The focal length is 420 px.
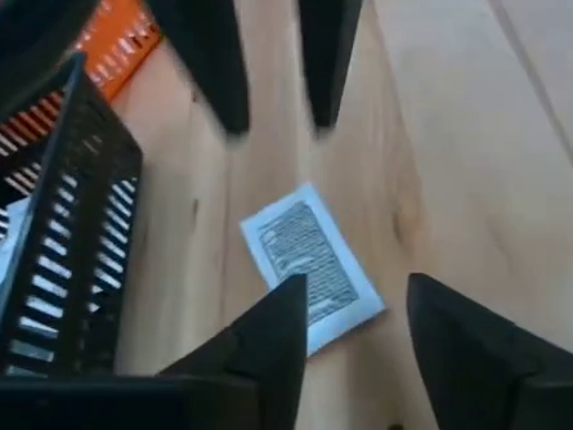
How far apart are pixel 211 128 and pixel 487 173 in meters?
0.133

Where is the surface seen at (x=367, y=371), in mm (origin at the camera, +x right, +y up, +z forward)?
(23, -44, 116)

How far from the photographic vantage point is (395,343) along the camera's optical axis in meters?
0.115

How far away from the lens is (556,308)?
0.099 meters

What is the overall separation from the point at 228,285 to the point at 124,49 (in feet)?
0.612

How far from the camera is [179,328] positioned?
15.7 cm

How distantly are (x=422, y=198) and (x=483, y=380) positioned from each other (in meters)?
0.078

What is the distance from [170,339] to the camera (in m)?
0.156

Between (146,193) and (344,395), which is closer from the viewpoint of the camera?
(344,395)

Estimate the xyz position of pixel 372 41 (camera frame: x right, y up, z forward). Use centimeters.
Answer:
(3.9, 7.7, 18.4)

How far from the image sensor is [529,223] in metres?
0.113

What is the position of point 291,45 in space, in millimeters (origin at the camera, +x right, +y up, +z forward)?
(3, 86, 213)

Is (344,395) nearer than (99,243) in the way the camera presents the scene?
Yes

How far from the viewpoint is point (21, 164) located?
0.735 feet

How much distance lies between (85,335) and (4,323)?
0.110 feet

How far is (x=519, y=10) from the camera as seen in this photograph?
152 millimetres

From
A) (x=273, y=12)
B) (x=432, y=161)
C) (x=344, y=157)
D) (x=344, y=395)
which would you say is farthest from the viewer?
(x=273, y=12)

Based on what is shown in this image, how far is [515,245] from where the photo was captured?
11.2cm

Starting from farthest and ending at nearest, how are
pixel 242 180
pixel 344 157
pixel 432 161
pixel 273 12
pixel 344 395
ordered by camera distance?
pixel 273 12, pixel 242 180, pixel 344 157, pixel 432 161, pixel 344 395

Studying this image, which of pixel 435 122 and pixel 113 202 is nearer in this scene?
pixel 435 122

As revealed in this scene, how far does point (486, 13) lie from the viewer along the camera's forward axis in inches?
6.30

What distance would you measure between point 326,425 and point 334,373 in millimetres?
14
